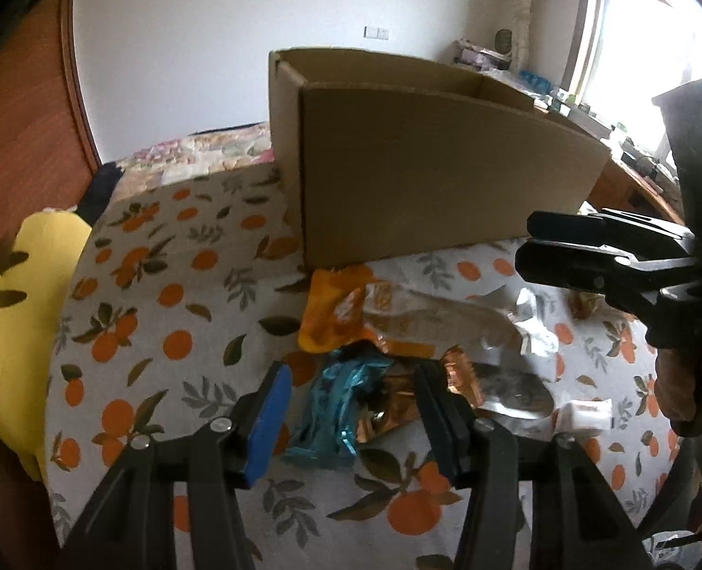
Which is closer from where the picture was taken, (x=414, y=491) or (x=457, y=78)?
(x=414, y=491)

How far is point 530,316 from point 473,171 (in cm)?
10.1

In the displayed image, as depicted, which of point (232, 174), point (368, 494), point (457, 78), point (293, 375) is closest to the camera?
point (368, 494)

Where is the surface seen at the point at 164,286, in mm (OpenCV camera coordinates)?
(-134, 0, 177)

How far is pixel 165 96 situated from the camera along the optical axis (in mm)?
1217

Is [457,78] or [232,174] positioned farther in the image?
[457,78]

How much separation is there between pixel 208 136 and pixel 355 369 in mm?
1158

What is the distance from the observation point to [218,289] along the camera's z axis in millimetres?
180

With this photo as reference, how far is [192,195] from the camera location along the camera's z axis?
0.816ft

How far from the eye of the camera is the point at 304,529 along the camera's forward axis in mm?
96

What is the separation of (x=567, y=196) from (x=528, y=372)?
194 millimetres

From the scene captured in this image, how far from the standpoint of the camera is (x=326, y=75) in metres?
0.273

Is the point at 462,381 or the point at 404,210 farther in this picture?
the point at 404,210

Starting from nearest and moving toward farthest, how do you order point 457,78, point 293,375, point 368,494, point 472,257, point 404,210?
point 368,494 → point 293,375 → point 404,210 → point 472,257 → point 457,78

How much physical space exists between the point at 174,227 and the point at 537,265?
26.4 cm

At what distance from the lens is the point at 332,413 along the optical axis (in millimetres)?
119

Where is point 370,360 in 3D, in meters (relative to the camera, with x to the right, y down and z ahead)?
(0.010, 0.037, 0.140)

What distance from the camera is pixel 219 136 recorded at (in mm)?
925

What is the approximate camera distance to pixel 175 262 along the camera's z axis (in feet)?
0.629

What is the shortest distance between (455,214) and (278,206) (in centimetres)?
14.7

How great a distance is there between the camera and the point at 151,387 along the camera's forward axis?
0.429 ft

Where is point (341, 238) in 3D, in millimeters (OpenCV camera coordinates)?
(-6, -29, 178)

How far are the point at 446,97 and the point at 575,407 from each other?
0.633 ft
